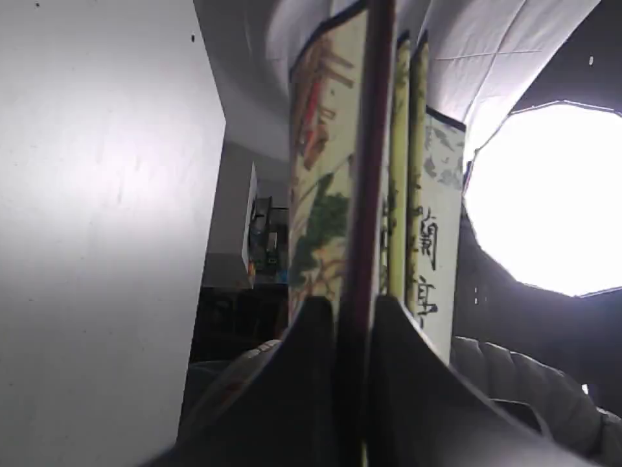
How far does the spot at pixel (603,276) lie from the point of view of this shot? Use a full sentence. The spot at pixel (603,276) has a depth from the camera of 2.83 m.
hey which is further back, the spot at pixel (34,183) or the spot at pixel (317,394)
Use a full sentence. Between the spot at pixel (34,183) and the spot at pixel (317,394), the greater distance from the camera belongs to the spot at pixel (34,183).
how much behind the spot at pixel (103,447) is the bright studio light @ (569,198)
Use a full sentence. Relative to the spot at pixel (103,447), the bright studio light @ (569,198) is further back by 2.45 m.
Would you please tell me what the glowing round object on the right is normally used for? It is normally used to light up a space.
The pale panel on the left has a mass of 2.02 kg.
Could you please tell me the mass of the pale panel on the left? The pale panel on the left has a mass of 2.02 kg.
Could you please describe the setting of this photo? It appears to be a dim indoor space with a bright light and a pale, smooth panel on one side.
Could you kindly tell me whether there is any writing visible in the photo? Yes, there is.
Which one's further back, the spot at pixel (118,24) or the spot at pixel (611,226)? Use a full sentence. Of the spot at pixel (118,24) and the spot at pixel (611,226), the camera is farther from the spot at pixel (611,226).
